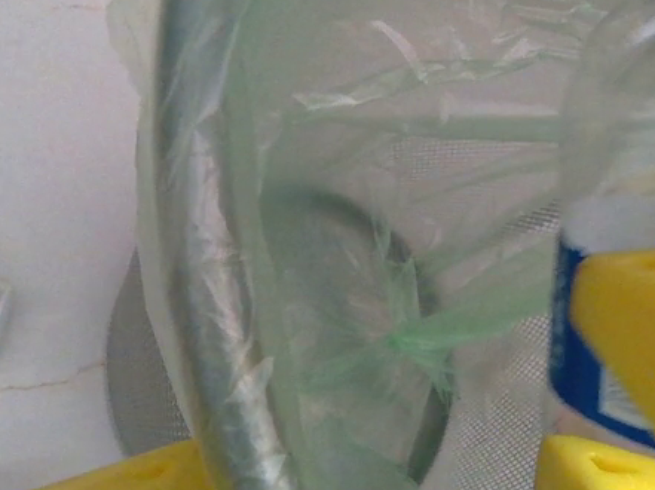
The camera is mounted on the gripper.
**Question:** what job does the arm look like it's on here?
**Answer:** Putting a clear plastic bottle into a lined mesh bin.

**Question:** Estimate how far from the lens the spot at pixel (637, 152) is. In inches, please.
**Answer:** 8.8

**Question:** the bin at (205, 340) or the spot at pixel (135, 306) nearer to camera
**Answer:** bin at (205, 340)

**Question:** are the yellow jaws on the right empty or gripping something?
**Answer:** gripping something

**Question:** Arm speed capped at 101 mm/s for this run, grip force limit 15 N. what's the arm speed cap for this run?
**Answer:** 101 mm/s

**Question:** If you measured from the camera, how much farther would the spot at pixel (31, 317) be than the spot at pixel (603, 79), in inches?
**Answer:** 3.5

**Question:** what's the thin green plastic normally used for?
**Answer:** lining a bin to hold trash

